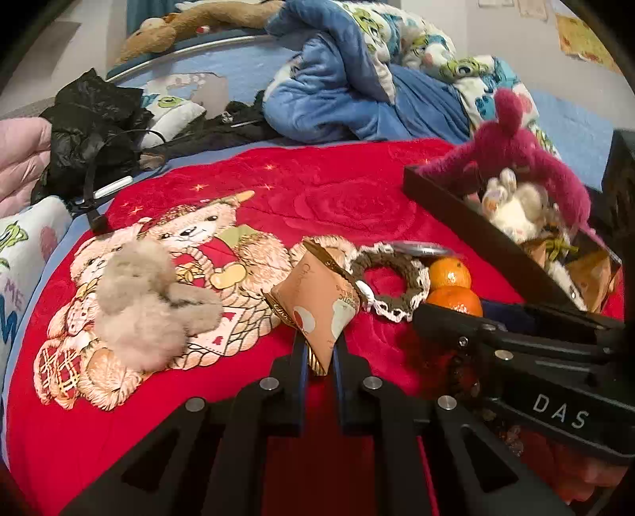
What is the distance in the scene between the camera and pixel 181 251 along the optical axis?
22.7 centimetres

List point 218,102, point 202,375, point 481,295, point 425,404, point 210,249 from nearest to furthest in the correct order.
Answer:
1. point 425,404
2. point 202,375
3. point 481,295
4. point 210,249
5. point 218,102

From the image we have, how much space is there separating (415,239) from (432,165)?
0.370ft

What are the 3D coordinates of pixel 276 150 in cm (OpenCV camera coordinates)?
(-8.9, -26.1, 47.1)

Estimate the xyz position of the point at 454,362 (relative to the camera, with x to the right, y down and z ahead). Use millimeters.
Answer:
(86, 57, 129)

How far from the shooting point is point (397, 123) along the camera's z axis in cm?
61.0

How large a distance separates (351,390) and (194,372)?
10.6cm

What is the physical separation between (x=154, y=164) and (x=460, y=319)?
810 millimetres

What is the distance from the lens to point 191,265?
209mm

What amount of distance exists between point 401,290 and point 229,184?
0.322 meters

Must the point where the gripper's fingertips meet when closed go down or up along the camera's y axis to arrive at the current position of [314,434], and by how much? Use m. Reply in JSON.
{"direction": "down", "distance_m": 0.048}

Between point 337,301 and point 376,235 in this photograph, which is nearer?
point 337,301

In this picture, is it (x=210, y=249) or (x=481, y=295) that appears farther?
(x=210, y=249)

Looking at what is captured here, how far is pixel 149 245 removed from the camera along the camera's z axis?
142mm

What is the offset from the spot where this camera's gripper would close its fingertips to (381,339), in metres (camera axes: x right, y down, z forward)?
(0.041, 0.009, 0.020)

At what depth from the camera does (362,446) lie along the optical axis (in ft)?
0.323

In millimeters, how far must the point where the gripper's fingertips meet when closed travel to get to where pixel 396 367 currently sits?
53

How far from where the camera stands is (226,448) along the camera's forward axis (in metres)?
0.045

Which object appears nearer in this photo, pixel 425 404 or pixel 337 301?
pixel 425 404

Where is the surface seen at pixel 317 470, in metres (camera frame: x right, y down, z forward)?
(0.000, 0.096, 0.089)

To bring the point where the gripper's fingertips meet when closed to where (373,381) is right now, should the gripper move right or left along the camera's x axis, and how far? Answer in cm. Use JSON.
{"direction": "right", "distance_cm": 1.8}

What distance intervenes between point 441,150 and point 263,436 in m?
0.686

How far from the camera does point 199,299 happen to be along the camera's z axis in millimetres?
157

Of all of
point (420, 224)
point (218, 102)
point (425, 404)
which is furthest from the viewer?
point (218, 102)

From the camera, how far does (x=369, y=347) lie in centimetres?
14.7

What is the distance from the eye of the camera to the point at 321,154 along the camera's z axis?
1.525 ft

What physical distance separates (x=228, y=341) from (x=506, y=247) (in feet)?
0.826
